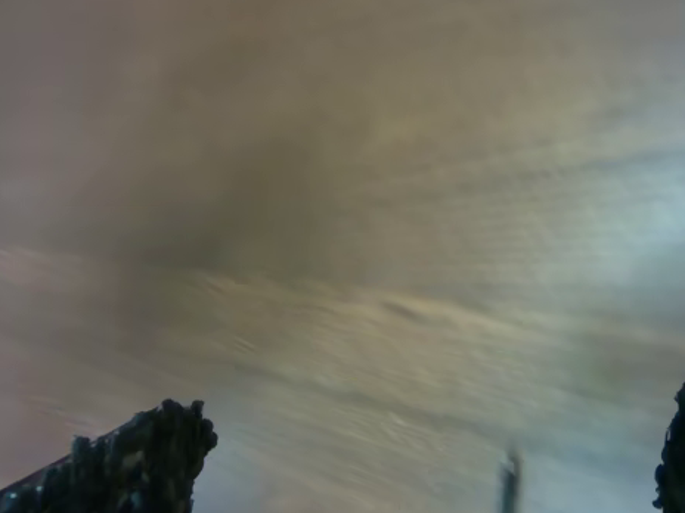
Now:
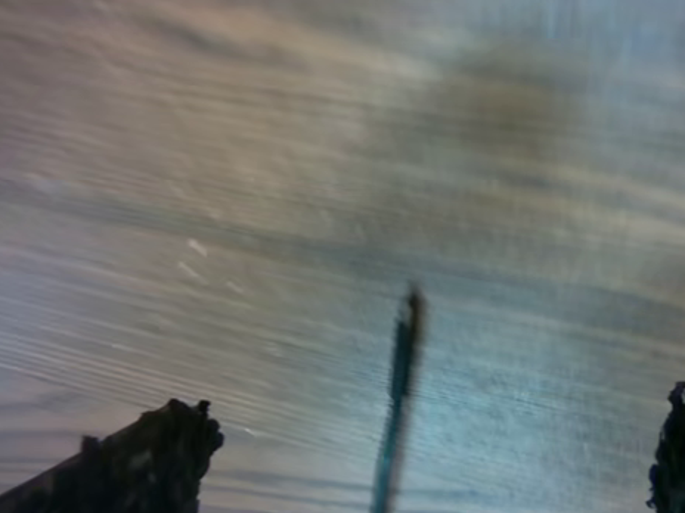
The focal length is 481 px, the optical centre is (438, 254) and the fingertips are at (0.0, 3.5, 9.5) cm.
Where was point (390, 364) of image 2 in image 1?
[499, 499]
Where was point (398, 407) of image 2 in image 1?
out of view
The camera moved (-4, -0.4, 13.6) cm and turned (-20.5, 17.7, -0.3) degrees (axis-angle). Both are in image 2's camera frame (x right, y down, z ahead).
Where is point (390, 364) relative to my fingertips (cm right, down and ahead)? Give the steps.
Same point in image 1: (499, 499)
Lens distortion: small
Without the rotation = (499, 499) rotated by (20.5, -17.7, 0.3) degrees = (348, 309)
Parallax in y = 309 - 364 = -55 px
Pixels from centre = 309 - 254 = 55 px
Depth = (focal length * move down - pixels from centre * move ahead) / parallax = (481 * (-0.4) - 55 * 13.6) / (-55) = (-192.4 - 748) / (-55) = -940.4 / (-55) = 17.1 cm
Right of the camera = (x - centre x) * depth / focal length = (390 - 438) * 17.1 / 481 = -1.7 cm
Down from the camera = (y - centre y) * depth / focal length = (364 - 254) * 17.1 / 481 = 3.9 cm
Offset = (right, down, depth) - fingertips = (-1.7, 3.9, 17.1) - (0.0, 3.5, 9.5) = (-1.7, 0.4, 7.6) cm
Between the fingers? no
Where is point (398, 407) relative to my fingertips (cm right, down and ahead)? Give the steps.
Same point in image 1: out of view, so can't triangulate
Estimated depth ~ 18.6 cm
Right of the camera = (x - centre x) * depth / focal length = (398 - 438) * 18.6 / 481 = -1.5 cm
Down from the camera = (y - centre y) * depth / focal length = (407 - 254) * 18.6 / 481 = 5.9 cm
Offset = (right, down, depth) - fingertips = (-1.5, 5.9, 18.6) - (0.0, 3.5, 9.5) = (-1.5, 2.4, 9.1) cm
Between the fingers? no
